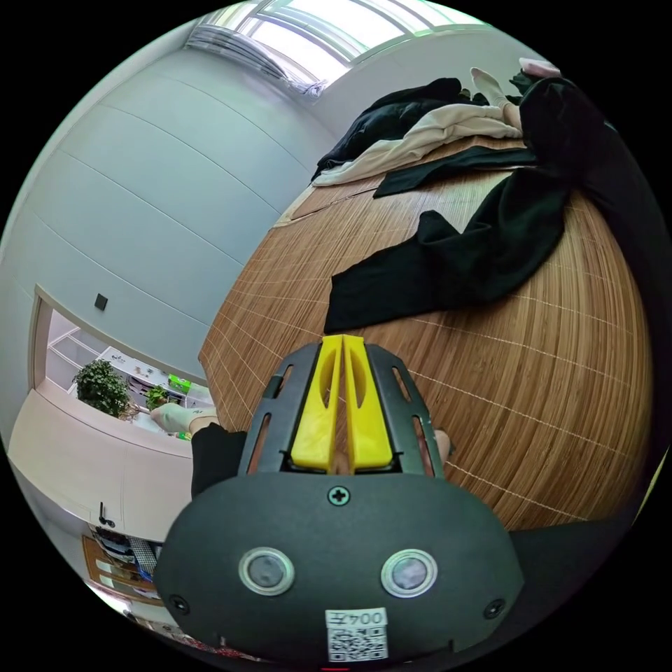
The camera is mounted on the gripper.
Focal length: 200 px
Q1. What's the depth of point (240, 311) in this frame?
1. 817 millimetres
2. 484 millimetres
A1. 1. 817 millimetres

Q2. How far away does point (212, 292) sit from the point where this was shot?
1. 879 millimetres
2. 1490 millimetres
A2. 2. 1490 millimetres

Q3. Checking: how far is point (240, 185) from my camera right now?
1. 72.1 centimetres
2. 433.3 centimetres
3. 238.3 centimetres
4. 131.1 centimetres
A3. 4. 131.1 centimetres

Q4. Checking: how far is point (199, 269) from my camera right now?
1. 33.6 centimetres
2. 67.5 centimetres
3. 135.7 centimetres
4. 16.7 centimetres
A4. 3. 135.7 centimetres

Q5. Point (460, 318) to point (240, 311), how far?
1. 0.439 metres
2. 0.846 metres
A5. 2. 0.846 metres

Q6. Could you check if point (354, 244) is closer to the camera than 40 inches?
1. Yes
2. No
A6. 1. Yes

